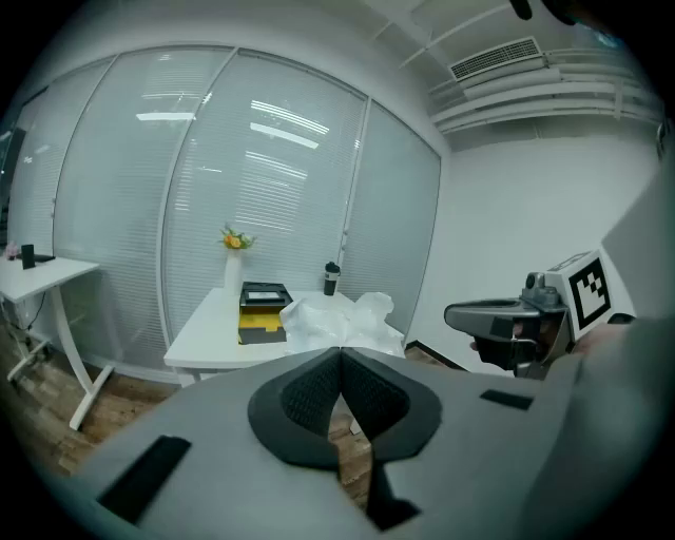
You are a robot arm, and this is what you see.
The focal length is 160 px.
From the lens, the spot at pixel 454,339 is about 133cm away.
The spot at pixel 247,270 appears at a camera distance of 84cm.
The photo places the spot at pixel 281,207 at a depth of 86cm.
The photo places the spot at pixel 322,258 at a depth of 104cm.
